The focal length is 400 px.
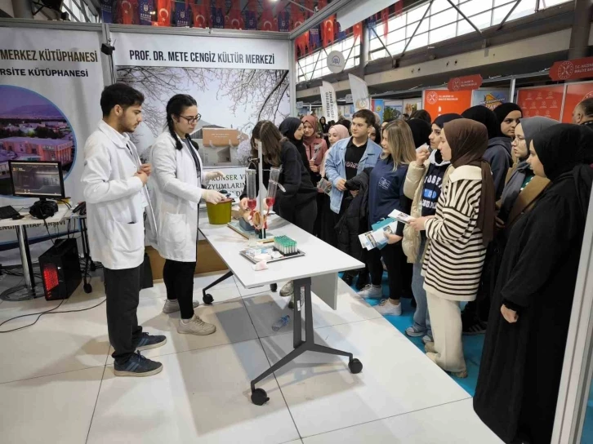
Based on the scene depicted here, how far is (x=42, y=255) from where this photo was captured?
3203 millimetres

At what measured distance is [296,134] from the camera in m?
3.69

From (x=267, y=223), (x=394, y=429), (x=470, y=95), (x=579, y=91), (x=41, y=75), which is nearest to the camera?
(x=394, y=429)

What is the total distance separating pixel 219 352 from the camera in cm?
254

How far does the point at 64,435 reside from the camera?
1881mm

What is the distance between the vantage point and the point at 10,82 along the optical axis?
3471 millimetres

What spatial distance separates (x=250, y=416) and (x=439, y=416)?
0.94 meters

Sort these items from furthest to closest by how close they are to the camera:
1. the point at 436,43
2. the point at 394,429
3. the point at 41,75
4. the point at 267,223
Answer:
1. the point at 436,43
2. the point at 41,75
3. the point at 267,223
4. the point at 394,429

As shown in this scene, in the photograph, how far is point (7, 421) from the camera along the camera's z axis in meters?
1.97

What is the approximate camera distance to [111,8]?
13352mm

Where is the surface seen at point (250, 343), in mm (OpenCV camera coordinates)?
(-309, 811, 2650)

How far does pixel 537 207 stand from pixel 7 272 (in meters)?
4.47

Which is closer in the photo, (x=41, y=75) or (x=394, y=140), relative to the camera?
(x=394, y=140)

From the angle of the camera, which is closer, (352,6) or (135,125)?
(135,125)

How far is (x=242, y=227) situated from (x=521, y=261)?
1.54m

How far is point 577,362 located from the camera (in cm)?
117

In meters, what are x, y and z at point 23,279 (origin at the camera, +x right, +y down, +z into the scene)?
(-2.58, 0.54, 3.74)

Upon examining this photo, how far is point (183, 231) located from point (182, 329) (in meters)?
0.77

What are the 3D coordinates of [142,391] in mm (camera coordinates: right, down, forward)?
(-845, 930, 2174)

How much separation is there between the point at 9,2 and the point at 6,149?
74.2 inches

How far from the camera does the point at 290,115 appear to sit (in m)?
4.23

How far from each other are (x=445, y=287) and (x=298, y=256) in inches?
32.3

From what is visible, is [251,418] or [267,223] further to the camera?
[267,223]
